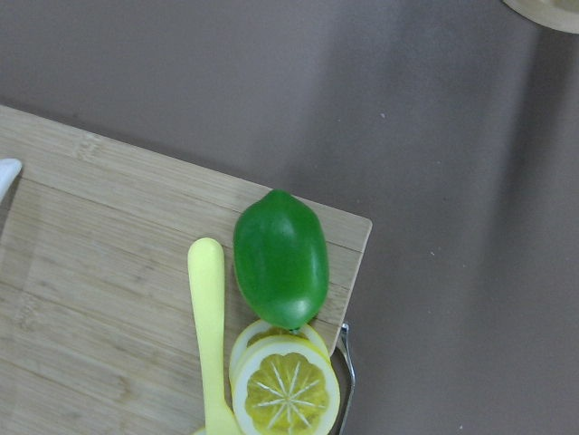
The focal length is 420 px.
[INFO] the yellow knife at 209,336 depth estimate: 24 cm
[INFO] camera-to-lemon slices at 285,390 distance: 23 cm
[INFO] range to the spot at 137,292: 26 cm
